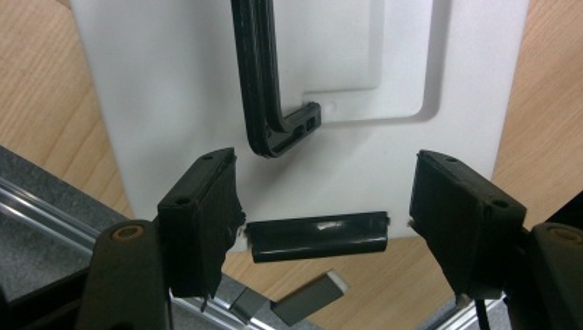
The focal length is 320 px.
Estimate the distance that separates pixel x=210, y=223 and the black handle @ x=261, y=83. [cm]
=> 4.0
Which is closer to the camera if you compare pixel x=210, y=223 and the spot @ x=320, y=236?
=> pixel x=210, y=223
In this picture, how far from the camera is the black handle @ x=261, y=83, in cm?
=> 8.6
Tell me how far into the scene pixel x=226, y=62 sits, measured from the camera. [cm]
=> 12.3
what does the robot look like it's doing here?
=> reaching for a dark bar on a white plastic item
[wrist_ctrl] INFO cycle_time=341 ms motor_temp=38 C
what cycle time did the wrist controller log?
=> The logged cycle time was 341 ms.
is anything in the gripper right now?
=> nothing clearly gripped, jaws open around a dark cylinder
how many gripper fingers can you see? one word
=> Two
